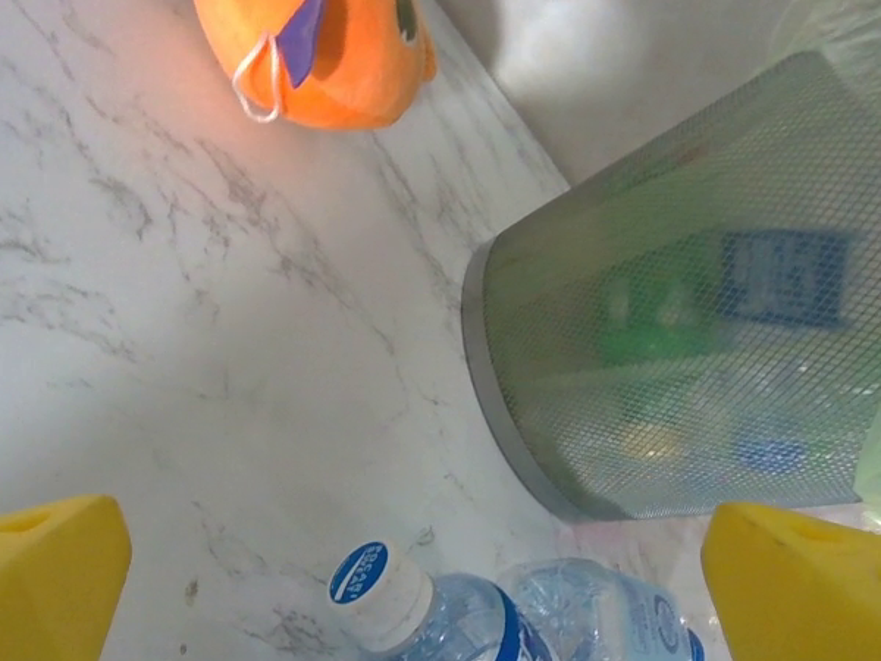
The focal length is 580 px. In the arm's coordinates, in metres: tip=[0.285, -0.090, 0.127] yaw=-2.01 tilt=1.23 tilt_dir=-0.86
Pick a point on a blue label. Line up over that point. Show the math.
Blue label: pixel (354, 579)
Going straight down, the gripper lands at: (108, 584)
Offset right in the image ≈ 0.065 m
Offset up in the image ≈ 0.006 m
Image right, in the arm's axes = (cos(yaw), sin(yaw)) = (cos(-2.01), sin(-2.01)) = (-0.425, -0.905)
Image up, in the arm's axes = (-sin(yaw), cos(yaw)) = (0.905, -0.425)
Move = offset right × image right + offset up × image up = 0.065 × (-0.425, -0.905) + 0.006 × (0.905, -0.425) = (-0.022, -0.061) m
Goal = tip + move = (0.285, -0.090) + (-0.022, -0.061) = (0.263, -0.151) m
Length of the move = √((-0.022)² + (-0.061)²) = 0.065 m
Lined up before moving (within 0.02 m)? 0.065 ≥ 0.02, so no
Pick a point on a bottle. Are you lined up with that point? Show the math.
Bottle: pixel (614, 627)
Going straight down, the gripper lands at: (108, 584)
Offset right in the image ≈ 0.203 m
Offset up in the image ≈ -0.001 m
Image right, in the arm's axes = (cos(yaw), sin(yaw)) = (cos(-2.01), sin(-2.01)) = (-0.425, -0.905)
Image up, in the arm's axes = (-sin(yaw), cos(yaw)) = (0.905, -0.425)
Move = offset right × image right + offset up × image up = 0.203 × (-0.425, -0.905) + (-0.001) × (0.905, -0.425) = (-0.087, -0.183) m
Goal = tip + move = (0.285, -0.090) + (-0.087, -0.183) = (0.198, -0.273) m
Length of the move = √((-0.087)² + (-0.183)²) = 0.203 m
Lined up (within 0.02 m)? 0.203 ≥ 0.02, so no
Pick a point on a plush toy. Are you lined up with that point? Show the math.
Plush toy: pixel (312, 59)
Going straight down, the gripper lands at: (108, 584)
Offset right in the image ≈ -0.007 m, after correcting for the viewing angle (in raw pixels, the point is right of the landing spot)
Offset up in the image ≈ 0.163 m
Image right, in the arm's axes = (cos(yaw), sin(yaw)) = (cos(-2.01), sin(-2.01)) = (-0.425, -0.905)
Image up, in the arm's axes = (-sin(yaw), cos(yaw)) = (0.905, -0.425)
Move = offset right × image right + offset up × image up = -0.007 × (-0.425, -0.905) + 0.163 × (0.905, -0.425) = (0.150, -0.063) m
Goal = tip + move = (0.285, -0.090) + (0.150, -0.063) = (0.435, -0.153) m
Length of the move = √(0.150² + (-0.063)²) = 0.163 m
Lined up (within 0.02 m)? 0.163 ≥ 0.02, so no
